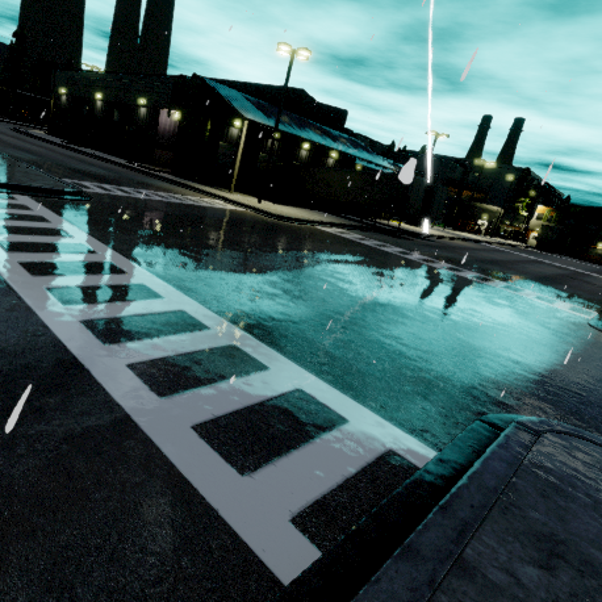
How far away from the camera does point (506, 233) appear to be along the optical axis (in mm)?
75976

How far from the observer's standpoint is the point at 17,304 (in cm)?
589

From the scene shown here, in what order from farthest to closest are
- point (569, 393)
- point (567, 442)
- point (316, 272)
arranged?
point (316, 272) > point (569, 393) > point (567, 442)

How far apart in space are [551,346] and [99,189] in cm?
1838

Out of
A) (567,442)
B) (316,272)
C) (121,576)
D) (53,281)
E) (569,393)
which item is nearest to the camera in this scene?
(121,576)

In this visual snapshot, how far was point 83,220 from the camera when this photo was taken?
39.5ft

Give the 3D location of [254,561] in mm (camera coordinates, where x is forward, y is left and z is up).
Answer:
(3169, 358, -1924)

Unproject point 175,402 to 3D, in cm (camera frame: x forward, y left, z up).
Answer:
(473, 145, -116)

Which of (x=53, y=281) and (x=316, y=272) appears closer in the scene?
(x=53, y=281)

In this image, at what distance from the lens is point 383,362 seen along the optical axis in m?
7.64

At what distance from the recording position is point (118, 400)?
4474 mm

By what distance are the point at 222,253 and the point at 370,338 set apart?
19.3 feet

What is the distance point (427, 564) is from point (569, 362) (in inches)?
371

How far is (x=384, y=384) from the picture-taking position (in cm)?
676

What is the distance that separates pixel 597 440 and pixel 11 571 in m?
6.87

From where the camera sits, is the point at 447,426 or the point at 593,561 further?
the point at 447,426

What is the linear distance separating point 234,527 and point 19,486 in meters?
1.71

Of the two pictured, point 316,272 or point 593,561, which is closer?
point 593,561

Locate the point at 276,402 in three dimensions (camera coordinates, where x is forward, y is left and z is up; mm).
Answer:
(5352, 327, -1275)

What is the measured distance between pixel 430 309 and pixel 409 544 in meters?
9.64

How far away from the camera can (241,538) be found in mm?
3323

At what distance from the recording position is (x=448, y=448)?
210 inches

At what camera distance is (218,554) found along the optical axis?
3.14 metres
